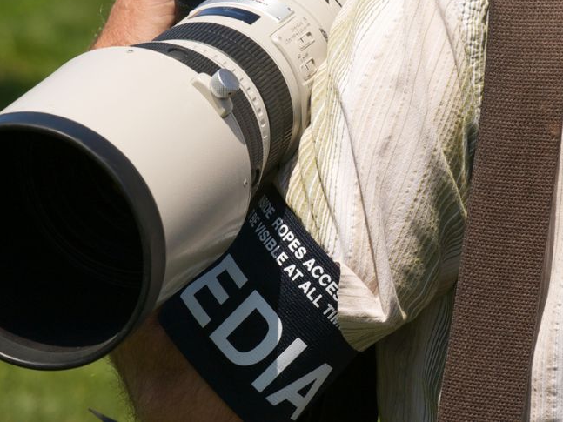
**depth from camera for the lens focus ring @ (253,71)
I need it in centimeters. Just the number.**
115.8

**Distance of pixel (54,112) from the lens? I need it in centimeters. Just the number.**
102.7

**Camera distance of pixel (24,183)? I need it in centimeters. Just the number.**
113.4

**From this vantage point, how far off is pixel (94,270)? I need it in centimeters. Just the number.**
113.5

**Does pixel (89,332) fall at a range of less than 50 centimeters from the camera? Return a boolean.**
False

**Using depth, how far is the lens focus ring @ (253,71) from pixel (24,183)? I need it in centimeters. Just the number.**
15.4

